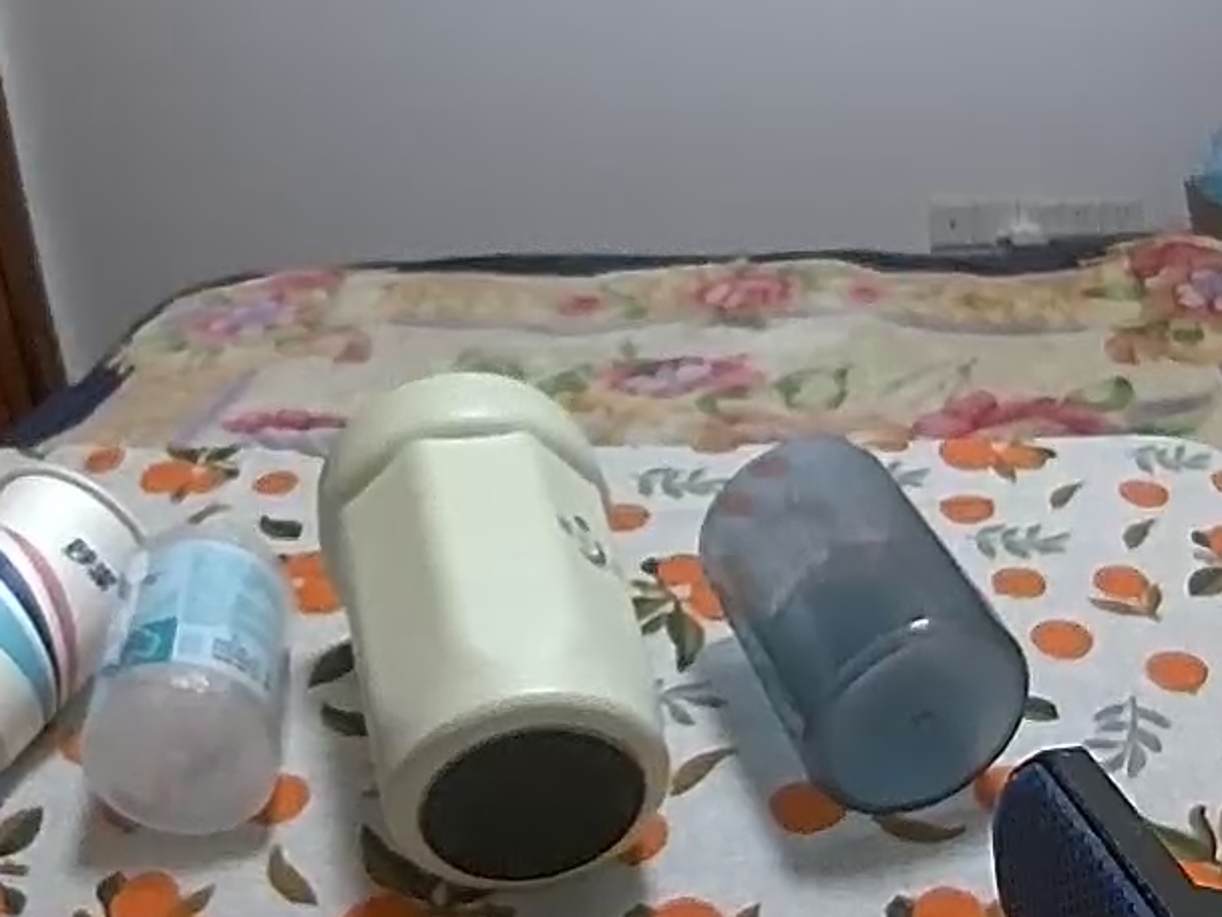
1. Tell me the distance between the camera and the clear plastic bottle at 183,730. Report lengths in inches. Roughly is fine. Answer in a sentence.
The depth of the clear plastic bottle at 183,730 is 12 inches.
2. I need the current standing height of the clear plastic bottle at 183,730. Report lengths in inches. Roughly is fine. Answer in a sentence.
In this pose, the height of the clear plastic bottle at 183,730 is 2 inches.
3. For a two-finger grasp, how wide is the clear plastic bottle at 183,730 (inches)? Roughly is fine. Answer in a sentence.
The clear plastic bottle at 183,730 has a width of 2 inches.
